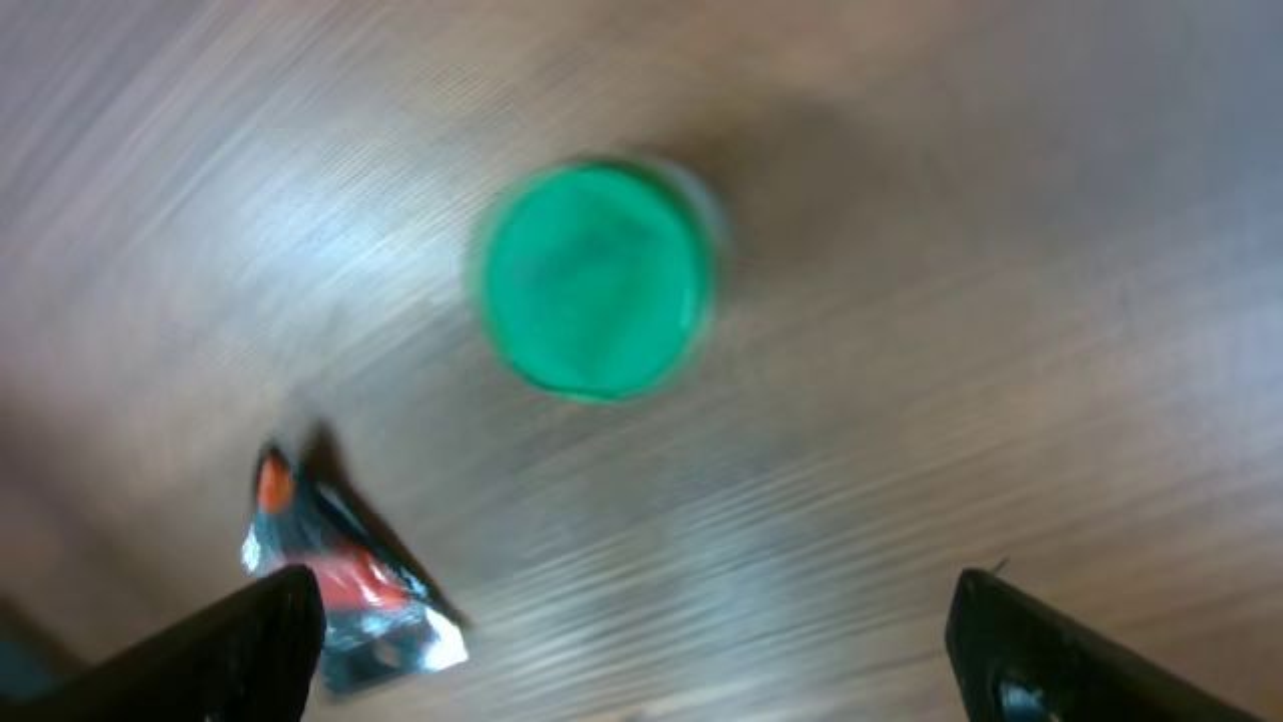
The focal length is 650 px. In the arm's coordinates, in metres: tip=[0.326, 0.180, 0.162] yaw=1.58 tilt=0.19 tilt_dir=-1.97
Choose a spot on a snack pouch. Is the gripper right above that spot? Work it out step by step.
Snack pouch: at (343, 582)
Spot straight below the gripper: (716, 298)
Gap right in the picture ≈ -0.172 m
Gap up in the picture ≈ -0.145 m
Picture right, in the arm's axes = (cos(yaw), sin(yaw)) = (cos(1.58), sin(1.58)) = (-0.009, 1.000)
Picture up, in the arm's axes = (-sin(yaw), cos(yaw)) = (-1.000, -0.009)
Move = gap right · picture right + gap up · picture up = -0.172 · (-0.009, 1.000) + (-0.145) · (-1.000, -0.009) = (0.147, -0.171) m
New position = tip + move = (0.326, 0.180) + (0.147, -0.171) = (0.473, 0.009) m
Length of the move = √(0.147² + (-0.171)²) = 0.225 m
Lined up (within 0.02 m)? 0.225 ≥ 0.02, so no
